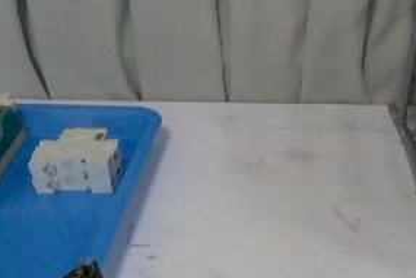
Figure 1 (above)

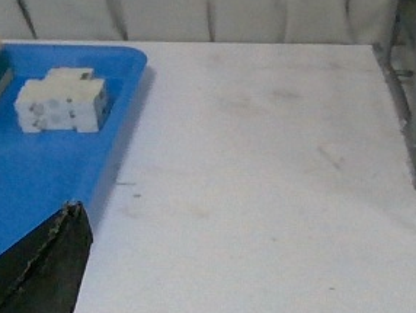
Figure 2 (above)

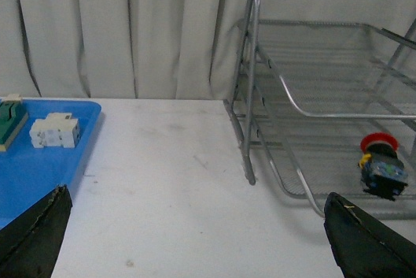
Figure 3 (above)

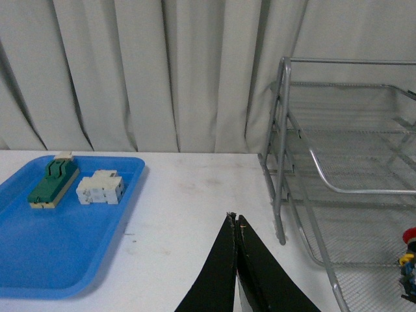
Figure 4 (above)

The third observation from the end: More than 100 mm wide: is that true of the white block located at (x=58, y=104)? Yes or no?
no

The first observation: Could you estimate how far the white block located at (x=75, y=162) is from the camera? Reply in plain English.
Depth: 560 mm.

